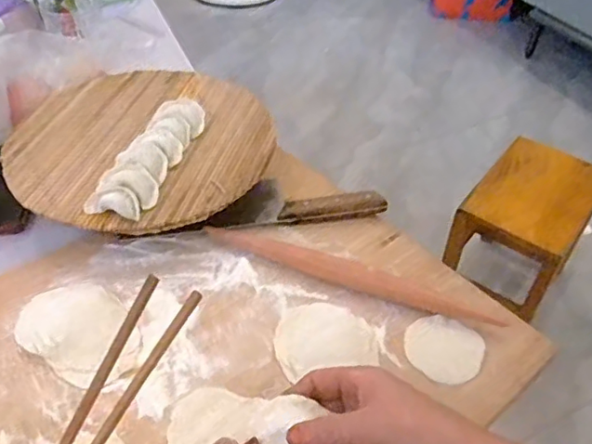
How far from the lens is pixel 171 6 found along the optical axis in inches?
98.95

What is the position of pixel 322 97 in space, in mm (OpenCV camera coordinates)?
(91, -420, 1939)

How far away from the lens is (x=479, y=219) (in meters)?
1.023

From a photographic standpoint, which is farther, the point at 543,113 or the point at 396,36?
the point at 396,36

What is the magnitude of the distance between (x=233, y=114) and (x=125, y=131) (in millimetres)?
134

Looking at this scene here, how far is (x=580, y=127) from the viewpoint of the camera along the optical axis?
5.518 ft

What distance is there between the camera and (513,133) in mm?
1708

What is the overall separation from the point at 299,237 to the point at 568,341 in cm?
79.4

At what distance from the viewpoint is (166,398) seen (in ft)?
1.632

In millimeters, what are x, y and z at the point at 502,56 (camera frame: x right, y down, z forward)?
(767, -616, 2142)

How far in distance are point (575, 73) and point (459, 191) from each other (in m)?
0.846

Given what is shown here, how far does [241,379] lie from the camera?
0.513 metres

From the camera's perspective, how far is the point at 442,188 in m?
1.541

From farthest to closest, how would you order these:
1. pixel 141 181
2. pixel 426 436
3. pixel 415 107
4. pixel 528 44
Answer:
pixel 528 44 > pixel 415 107 > pixel 141 181 > pixel 426 436

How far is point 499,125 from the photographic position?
1751mm

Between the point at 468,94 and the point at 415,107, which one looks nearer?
the point at 415,107

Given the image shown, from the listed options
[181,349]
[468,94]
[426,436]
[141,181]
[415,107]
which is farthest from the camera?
[468,94]

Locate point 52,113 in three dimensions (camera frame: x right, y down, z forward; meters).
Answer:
(-0.308, -0.137, 0.729)

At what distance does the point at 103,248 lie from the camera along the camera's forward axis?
64.0cm

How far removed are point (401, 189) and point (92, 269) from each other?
1.117 m

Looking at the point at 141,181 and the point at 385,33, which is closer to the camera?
the point at 141,181

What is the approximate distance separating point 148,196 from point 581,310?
3.274ft

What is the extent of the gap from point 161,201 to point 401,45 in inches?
68.93
